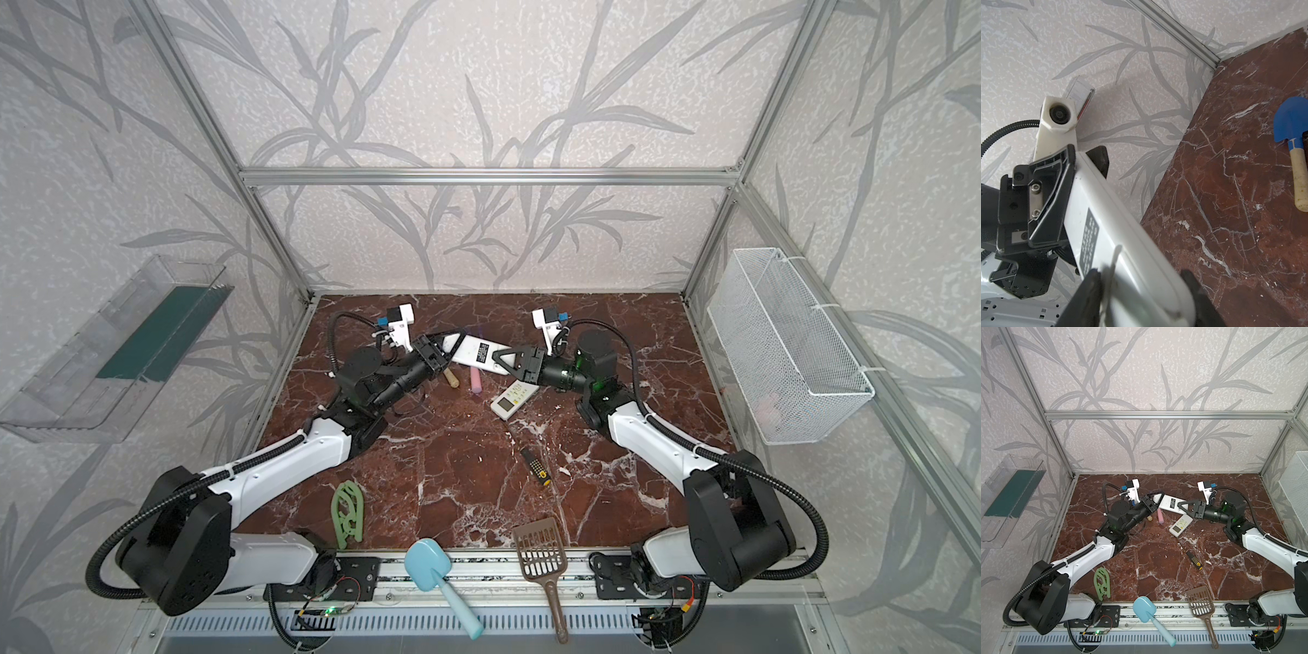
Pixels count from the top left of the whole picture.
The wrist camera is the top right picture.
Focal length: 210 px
Aiming the tool tip at the remote control @ (1105, 217) without moving forward requires 0.5 inches to the left and 0.9 inches up.
The blue trowel @ (1295, 140) has a depth from the camera of 12.7 inches.
The sideways correction needed to align the end effector with the blue trowel @ (1295, 140) is 9.8 inches to the right.
The approach-axis offset between the TCP and the remote control @ (1105, 217) is 0.5 inches.
